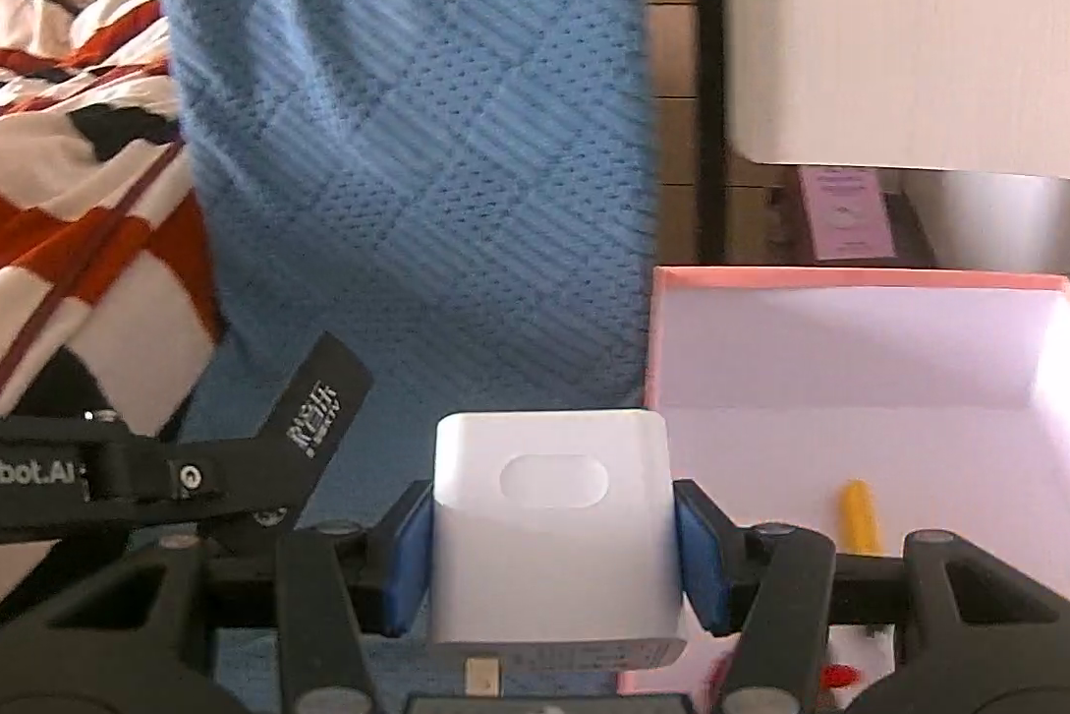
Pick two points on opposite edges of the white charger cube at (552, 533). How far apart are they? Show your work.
True size: about 4.4 cm
Opposite edges: (550, 412), (556, 670)
Apparent size = sqrt((556 - 550)^2 + (670 - 412)^2) = 258 px
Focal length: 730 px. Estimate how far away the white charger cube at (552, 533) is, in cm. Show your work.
Distance = focal length * true size / apparent size = 730 * 4.4 / 258 = 12.4 cm
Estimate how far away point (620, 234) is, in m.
0.444
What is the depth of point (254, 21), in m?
0.424
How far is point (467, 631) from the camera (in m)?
0.106
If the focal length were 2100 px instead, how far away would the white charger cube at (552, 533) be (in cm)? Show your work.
Distance = focal length * true size / apparent size = 2100 * 4.4 / 258 = 35.8 cm
